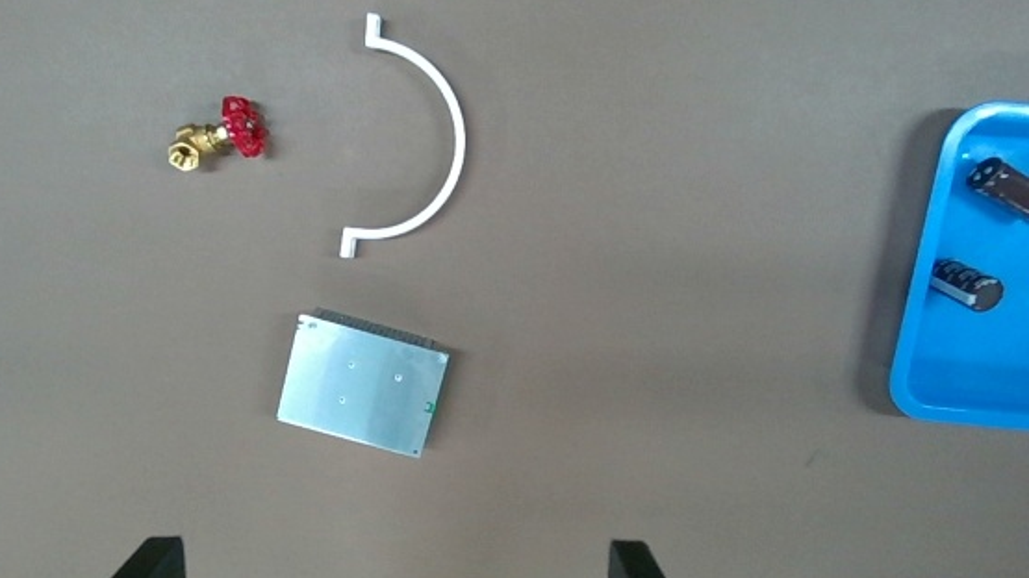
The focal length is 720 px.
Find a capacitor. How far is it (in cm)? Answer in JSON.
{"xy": [952, 276], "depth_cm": 58.1}
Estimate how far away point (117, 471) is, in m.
0.681
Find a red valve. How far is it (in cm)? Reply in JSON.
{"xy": [240, 115], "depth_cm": 57.0}
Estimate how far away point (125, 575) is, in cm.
13.1
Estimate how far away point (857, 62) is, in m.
0.580
